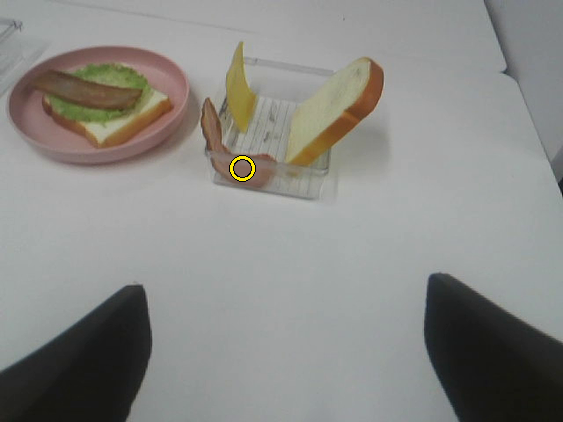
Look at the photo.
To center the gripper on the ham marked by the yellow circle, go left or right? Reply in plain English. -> Left for the ham marked by the yellow circle.
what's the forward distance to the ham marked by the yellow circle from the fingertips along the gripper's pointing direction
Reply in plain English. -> It's 13.6 in.
